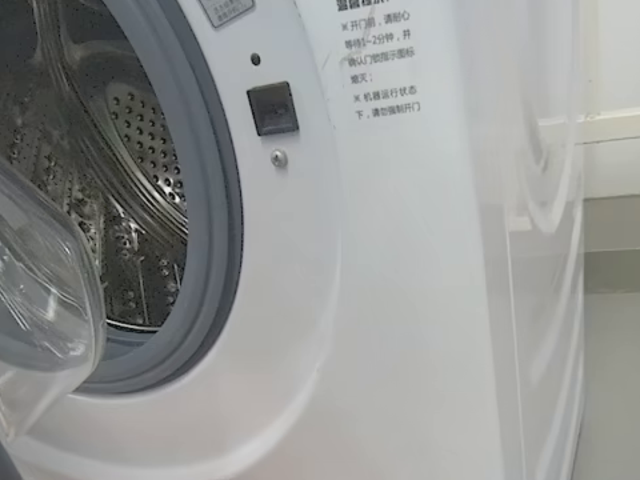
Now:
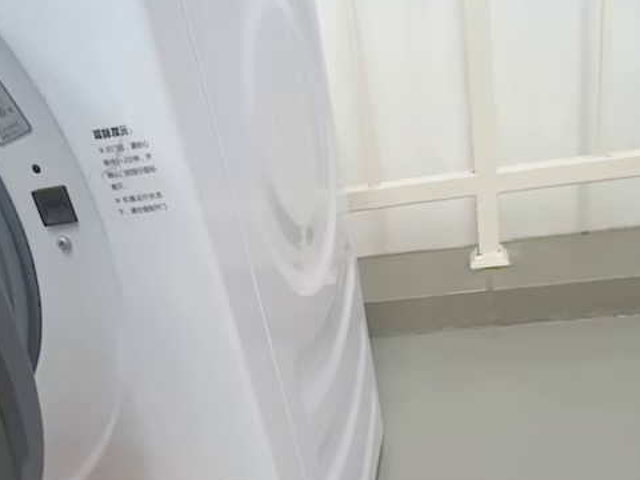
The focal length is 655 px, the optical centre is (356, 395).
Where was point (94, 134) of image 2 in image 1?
[337, 3]
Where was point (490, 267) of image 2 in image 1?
out of view
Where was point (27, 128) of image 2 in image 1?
[249, 4]
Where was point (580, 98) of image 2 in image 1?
out of view
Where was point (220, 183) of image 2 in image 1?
[485, 79]
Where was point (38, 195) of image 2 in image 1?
[254, 95]
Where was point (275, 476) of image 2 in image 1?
[499, 457]
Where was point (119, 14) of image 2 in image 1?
out of view
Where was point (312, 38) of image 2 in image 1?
out of view
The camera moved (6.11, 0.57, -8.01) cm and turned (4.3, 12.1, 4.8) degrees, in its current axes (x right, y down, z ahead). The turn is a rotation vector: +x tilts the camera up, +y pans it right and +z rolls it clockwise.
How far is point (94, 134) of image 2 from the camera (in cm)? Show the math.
Same point in image 1: (337, 3)
Lens distortion: small
Corrected for the turn = (337, 3) rotated by (-4.3, -12.1, -4.8) degrees = (168, 64)
Shift in x = 168 − 94 = 74 px
Pixels from centre = 168 − 356 = -188 px
Depth = (focal length × move right − pixels from centre × move ahead) / shift = (655 × 6.11 − (-188) × (-8.01)) / 74 = (4002.05 − 1505.88) / 74 = 2496.17 / 74 = 33.7 cm
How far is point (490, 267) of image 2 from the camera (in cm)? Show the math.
Same point in image 1: out of view, so can't triangulate
Depth ≈ 106.8 cm
